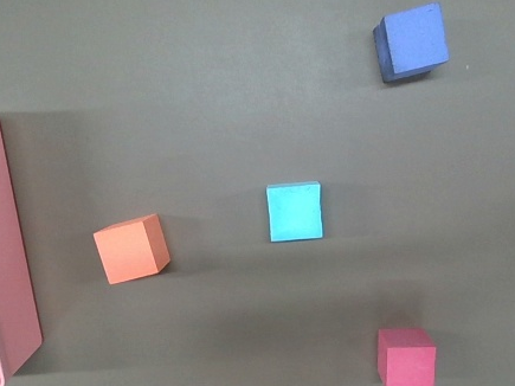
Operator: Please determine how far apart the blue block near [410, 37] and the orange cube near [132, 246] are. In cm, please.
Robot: About 37.5 centimetres apart.
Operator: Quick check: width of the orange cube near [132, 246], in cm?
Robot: 7.7 centimetres wide.
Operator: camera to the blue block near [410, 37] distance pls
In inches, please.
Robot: Roughly 18.6 inches.
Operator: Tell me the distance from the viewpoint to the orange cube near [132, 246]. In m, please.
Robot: Looks like 0.517 metres.
